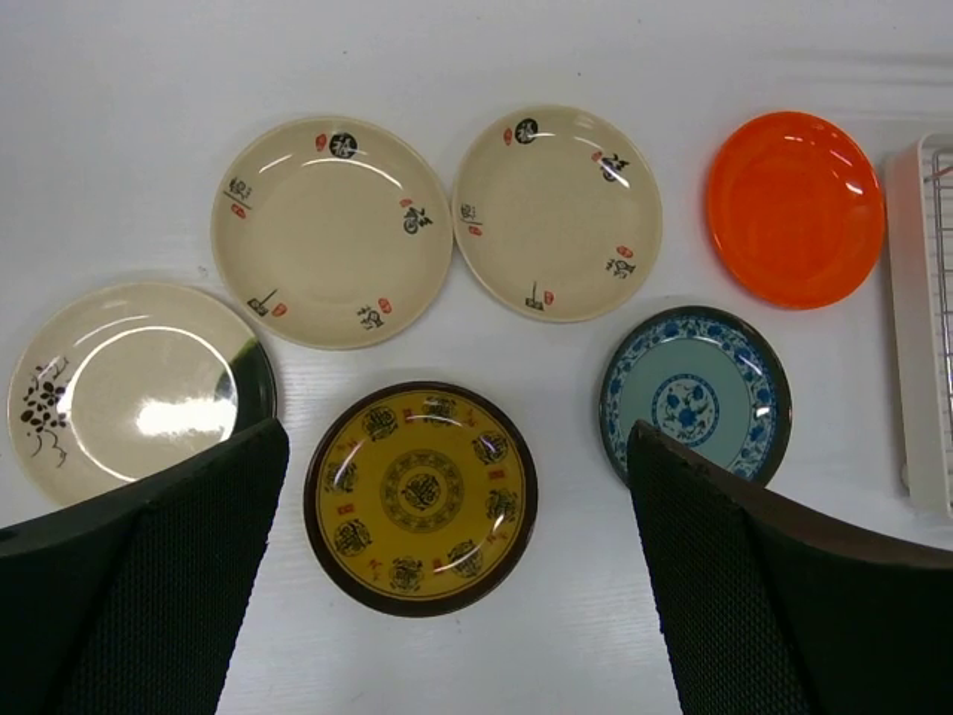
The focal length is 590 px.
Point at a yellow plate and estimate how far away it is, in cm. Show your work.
Position in the image: (422, 475)
Edge pixels: (336, 582), (504, 415)
Apparent size = √((504 − 336)² + (582 − 415)²) = 237 px
Actual size ≈ 14.9 cm
Depth = focal length × actual size / apparent size = 590 × 14.9 / 237 = 37.1 cm
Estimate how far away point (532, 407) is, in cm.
40.6
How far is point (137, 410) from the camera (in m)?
0.360
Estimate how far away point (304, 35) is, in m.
0.392
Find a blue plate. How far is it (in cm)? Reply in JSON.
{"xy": [696, 373], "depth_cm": 42.5}
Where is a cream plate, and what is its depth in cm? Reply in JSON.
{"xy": [140, 376], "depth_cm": 36.2}
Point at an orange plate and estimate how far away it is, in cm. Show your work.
Position in the image: (792, 200)
Edge pixels: (795, 112), (795, 307)
Apparent size = 307 − 112 = 195 px
Actual size ≈ 14.9 cm
Depth = focal length × actual size / apparent size = 590 × 14.9 / 195 = 45.1 cm
